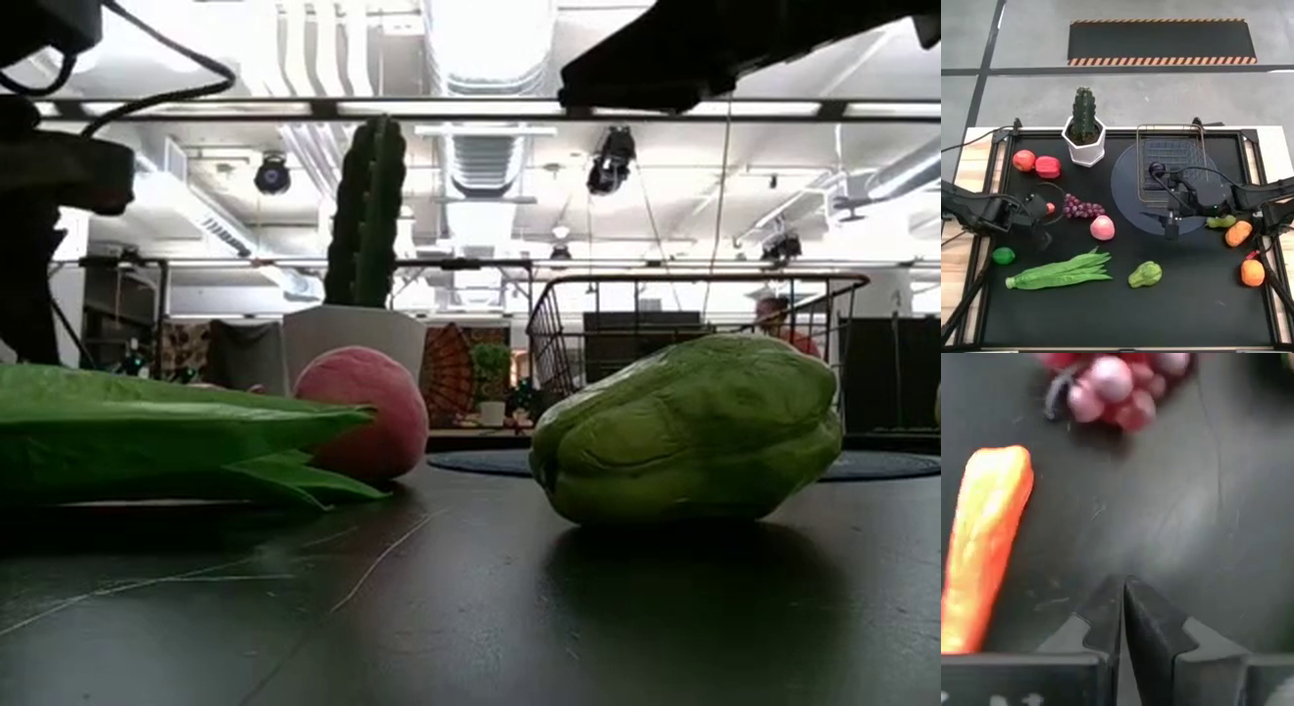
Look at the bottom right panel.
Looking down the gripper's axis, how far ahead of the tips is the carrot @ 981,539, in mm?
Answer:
The carrot @ 981,539: 39 mm.
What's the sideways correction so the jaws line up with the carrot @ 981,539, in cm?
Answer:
About 6.2 cm to the left, I think.
